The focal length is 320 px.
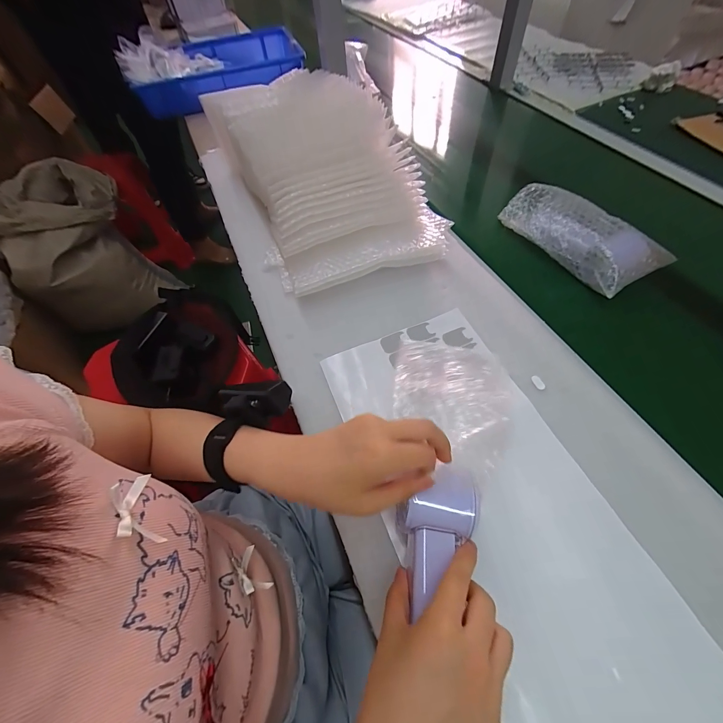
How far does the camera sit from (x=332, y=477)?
0.218 meters

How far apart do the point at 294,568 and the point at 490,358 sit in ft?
1.135

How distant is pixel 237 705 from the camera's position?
0.782 ft

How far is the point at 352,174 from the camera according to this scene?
451 mm

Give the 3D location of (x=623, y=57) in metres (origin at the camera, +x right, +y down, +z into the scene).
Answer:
(0.643, -0.745, 0.785)

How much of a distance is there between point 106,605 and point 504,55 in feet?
3.699

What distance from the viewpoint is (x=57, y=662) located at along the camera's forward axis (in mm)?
137

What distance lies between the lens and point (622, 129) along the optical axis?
661 mm

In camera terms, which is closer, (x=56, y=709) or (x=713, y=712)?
(x=56, y=709)

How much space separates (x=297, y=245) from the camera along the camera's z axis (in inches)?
16.96

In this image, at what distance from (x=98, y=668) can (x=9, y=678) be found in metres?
0.037

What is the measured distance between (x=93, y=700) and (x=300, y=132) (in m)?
0.580

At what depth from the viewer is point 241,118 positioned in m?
0.487

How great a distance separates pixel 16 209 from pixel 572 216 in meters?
1.641

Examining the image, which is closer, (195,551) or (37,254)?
(195,551)

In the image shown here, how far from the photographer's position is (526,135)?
79.2 centimetres

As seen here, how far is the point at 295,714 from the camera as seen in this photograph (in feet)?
1.045

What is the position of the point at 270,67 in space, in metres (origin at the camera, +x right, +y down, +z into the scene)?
(-0.221, -0.714, 0.777)

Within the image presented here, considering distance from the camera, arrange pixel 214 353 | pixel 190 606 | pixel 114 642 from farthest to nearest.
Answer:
pixel 214 353 → pixel 190 606 → pixel 114 642

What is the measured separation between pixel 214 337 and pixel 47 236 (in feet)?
3.110

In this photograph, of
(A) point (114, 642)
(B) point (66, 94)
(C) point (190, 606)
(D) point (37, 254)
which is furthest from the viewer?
(B) point (66, 94)

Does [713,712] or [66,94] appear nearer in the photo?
[713,712]

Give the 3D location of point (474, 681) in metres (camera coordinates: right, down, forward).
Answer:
(0.063, 0.178, 0.178)
